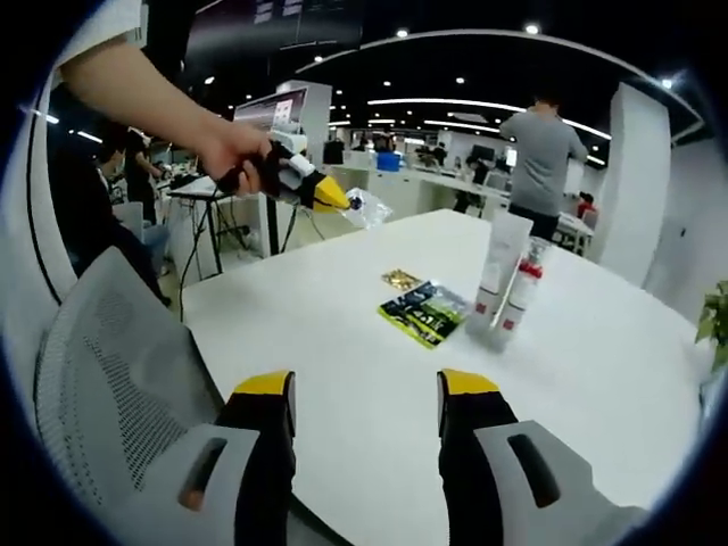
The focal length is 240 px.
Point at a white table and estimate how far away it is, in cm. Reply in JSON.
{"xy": [341, 375], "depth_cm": 26.9}
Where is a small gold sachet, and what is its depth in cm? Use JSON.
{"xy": [400, 279], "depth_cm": 48.9}
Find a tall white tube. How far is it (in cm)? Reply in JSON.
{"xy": [501, 267], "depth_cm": 29.9}
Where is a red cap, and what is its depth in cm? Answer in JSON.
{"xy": [530, 270], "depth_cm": 26.8}
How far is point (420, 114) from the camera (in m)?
4.941
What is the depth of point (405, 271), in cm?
52.3
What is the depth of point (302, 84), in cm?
362.4
